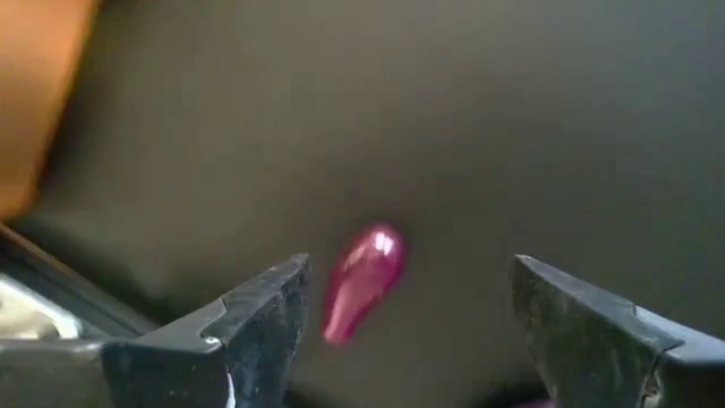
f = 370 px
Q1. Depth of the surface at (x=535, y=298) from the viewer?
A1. around 84 millimetres

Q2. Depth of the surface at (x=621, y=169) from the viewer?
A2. around 164 millimetres

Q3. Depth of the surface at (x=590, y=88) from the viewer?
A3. around 155 millimetres

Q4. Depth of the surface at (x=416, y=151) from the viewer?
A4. around 168 millimetres

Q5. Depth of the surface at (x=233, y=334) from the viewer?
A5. around 64 millimetres

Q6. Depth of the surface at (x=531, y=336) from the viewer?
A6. around 87 millimetres

